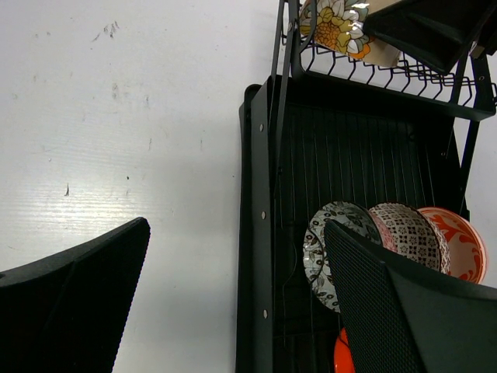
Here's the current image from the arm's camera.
tool tip to the grey-patterned bowl at (x=349, y=214):
22.9 cm
the red-on-white bowl at (x=467, y=246) separation from fingertips:
35.3 cm
